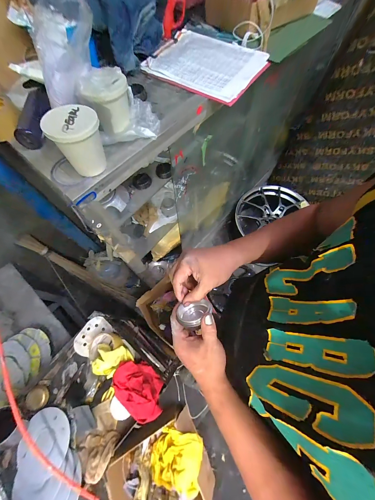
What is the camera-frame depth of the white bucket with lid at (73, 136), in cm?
37.2
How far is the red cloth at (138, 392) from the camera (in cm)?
54.2
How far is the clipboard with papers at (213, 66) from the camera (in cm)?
54.5
